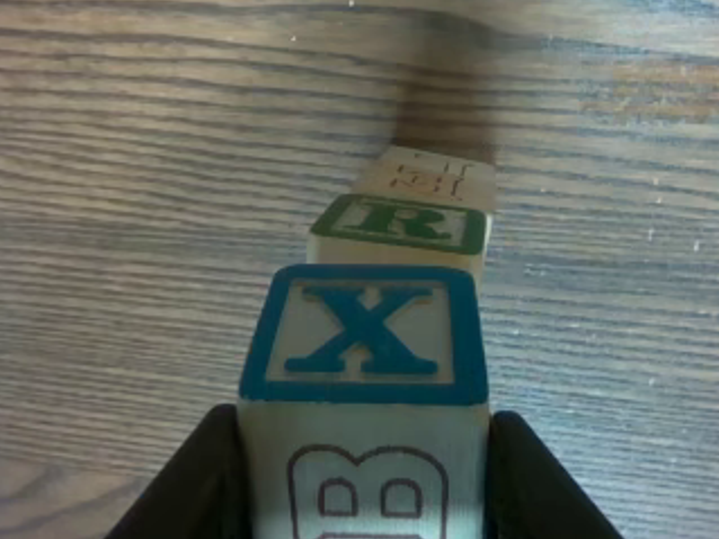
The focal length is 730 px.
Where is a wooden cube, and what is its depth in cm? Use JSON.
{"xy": [364, 416], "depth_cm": 7.9}
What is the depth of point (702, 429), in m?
0.21
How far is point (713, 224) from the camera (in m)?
0.20
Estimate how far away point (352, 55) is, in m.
0.21
